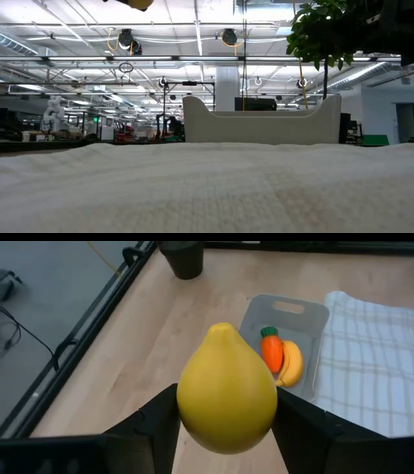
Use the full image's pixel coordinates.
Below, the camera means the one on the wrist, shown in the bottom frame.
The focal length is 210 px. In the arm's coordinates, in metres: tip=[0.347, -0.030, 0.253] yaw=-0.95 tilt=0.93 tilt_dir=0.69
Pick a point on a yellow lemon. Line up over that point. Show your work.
Yellow lemon: pixel (226, 390)
Where the gripper would land: (227, 396)
Error right in the image ≈ 0.000 m
Error up in the image ≈ -0.014 m, after correcting for the viewing angle (in raw pixels, the point is above the landing spot)
Image right, in the arm's axes = (cos(yaw), sin(yaw)) = (cos(-0.95), sin(-0.95)) = (0.582, -0.813)
Image up, in the arm's axes = (-sin(yaw), cos(yaw)) = (0.813, 0.582)
Move = error right × image right + error up × image up = 0.000 × (0.582, -0.813) + (-0.014) × (0.813, 0.582) = (-0.011, -0.008) m
New position = tip + move = (0.347, -0.030) + (-0.011, -0.008) = (0.336, -0.038) m
Distance to move = √((-0.011)² + (-0.008)²) = 0.014 m
Already lined up (within 0.02 m)? 0.014 < 0.02, so yes
